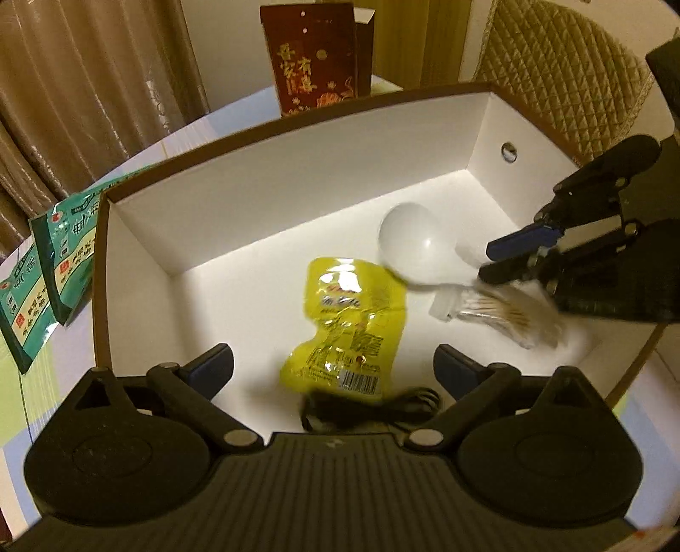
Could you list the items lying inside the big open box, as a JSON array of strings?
["yellow packet", "white spoon", "clear bag of cotton swabs", "black cable"]
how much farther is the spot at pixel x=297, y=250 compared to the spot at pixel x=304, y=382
Roughly 6.9 cm.
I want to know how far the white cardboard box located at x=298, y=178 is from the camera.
Roughly 24.0 cm.
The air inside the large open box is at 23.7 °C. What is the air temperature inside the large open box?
The air inside the large open box is at 23.7 °C.
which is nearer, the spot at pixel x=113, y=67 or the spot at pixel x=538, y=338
The spot at pixel x=538, y=338.
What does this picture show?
A black gripper reaches over an open white-lined box holding a few small items, with green packets, a red box and a quilted chair around it.
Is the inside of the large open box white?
Yes, it's white.
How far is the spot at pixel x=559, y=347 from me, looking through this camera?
Roughly 21.6 cm.
